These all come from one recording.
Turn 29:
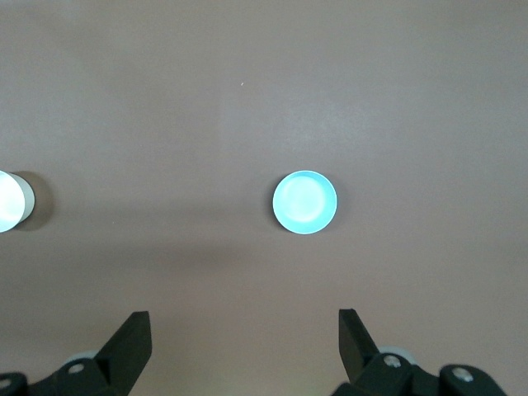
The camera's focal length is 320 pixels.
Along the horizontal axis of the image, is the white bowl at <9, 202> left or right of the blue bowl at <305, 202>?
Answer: Left.
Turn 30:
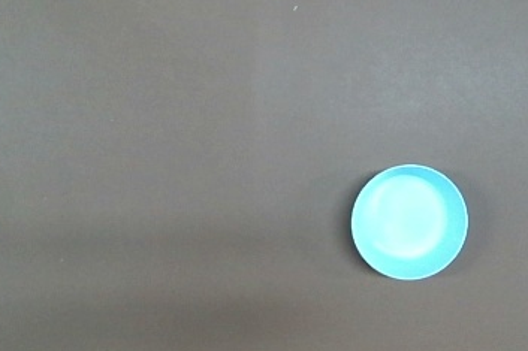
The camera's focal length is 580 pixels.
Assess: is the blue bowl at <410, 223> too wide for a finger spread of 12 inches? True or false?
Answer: False.
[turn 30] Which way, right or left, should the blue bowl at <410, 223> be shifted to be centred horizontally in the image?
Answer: Left.
